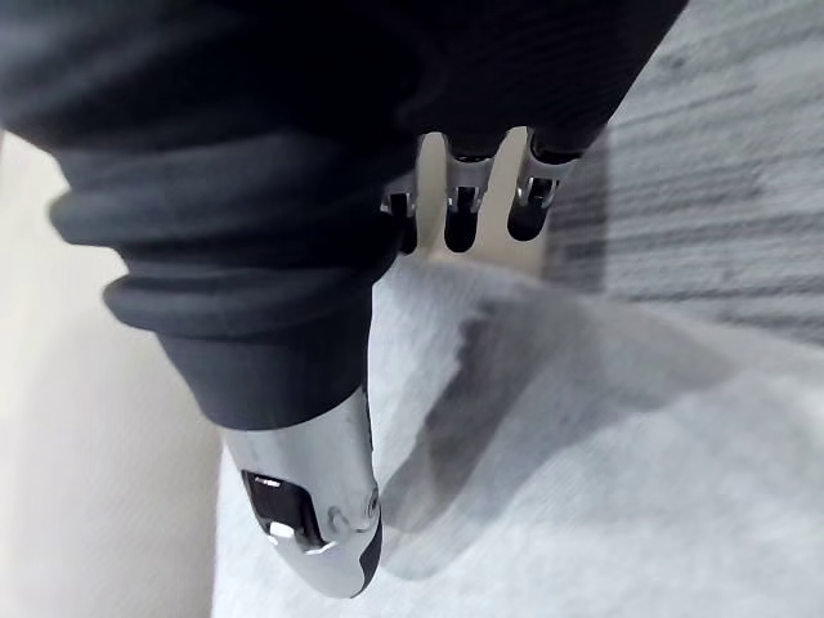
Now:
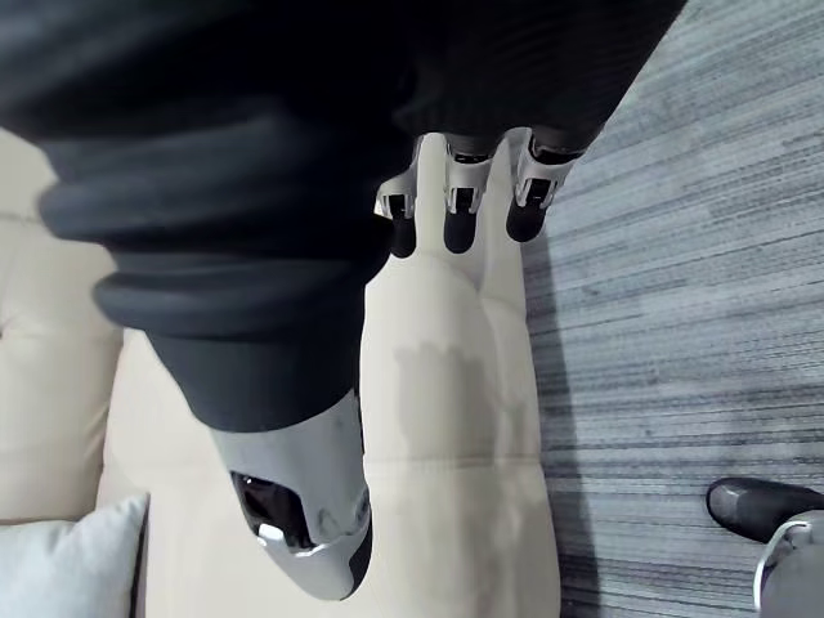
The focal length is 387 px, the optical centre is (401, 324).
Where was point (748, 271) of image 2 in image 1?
out of view
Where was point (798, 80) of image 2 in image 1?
out of view
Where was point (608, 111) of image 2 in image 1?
on the gripper
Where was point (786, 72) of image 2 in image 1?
out of view
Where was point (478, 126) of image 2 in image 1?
on the gripper
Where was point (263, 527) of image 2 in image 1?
on the gripper
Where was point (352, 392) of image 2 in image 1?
on the gripper
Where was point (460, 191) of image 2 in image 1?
on the gripper
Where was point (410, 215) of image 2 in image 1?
on the gripper
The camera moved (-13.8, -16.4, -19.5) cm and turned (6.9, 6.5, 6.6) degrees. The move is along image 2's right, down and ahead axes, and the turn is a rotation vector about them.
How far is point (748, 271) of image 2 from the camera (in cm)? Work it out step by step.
Same point in image 1: out of view, so can't triangulate
Depth ≈ 52.6 cm
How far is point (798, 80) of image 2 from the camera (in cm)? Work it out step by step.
Same point in image 1: out of view, so can't triangulate
Depth ≈ 54.9 cm
